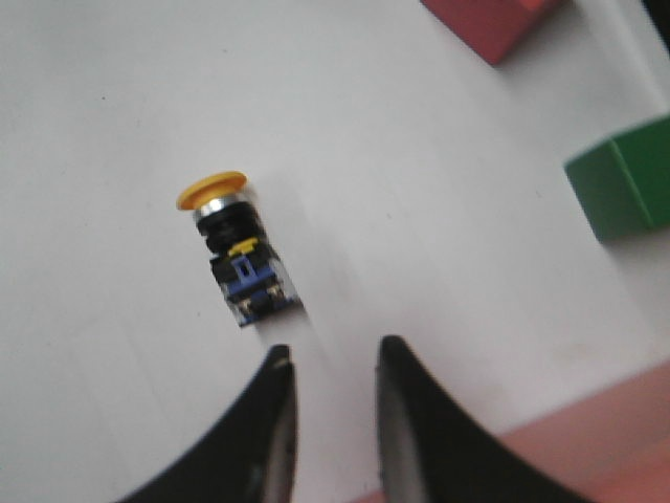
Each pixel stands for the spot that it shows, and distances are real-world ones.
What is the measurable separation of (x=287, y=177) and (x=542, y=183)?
136 mm

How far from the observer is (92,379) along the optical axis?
273 mm

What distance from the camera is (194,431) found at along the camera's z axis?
27.0 centimetres

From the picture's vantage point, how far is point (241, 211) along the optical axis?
247mm

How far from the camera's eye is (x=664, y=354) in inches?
10.51

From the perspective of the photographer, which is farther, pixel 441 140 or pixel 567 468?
pixel 441 140

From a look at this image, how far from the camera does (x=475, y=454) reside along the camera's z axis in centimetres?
7.0

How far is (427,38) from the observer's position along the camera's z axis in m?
0.28

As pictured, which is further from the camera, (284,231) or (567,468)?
(284,231)

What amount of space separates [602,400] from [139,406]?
23.3 centimetres

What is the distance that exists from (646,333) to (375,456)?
0.503 feet

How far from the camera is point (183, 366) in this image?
0.27 m

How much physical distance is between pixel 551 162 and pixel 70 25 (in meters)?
0.27

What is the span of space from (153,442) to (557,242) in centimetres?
23.6

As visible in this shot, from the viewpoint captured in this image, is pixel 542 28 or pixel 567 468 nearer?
pixel 567 468

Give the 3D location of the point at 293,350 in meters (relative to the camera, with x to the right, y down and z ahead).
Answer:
(-0.020, 0.059, 0.273)

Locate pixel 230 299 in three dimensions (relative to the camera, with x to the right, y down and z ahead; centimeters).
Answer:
(-4.7, 2.8, 23.9)

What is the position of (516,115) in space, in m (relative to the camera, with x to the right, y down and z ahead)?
(0.100, -0.066, 0.279)

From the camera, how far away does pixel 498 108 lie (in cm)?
28.0

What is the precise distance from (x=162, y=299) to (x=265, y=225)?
0.07 meters

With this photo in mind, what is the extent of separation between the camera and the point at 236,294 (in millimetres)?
239
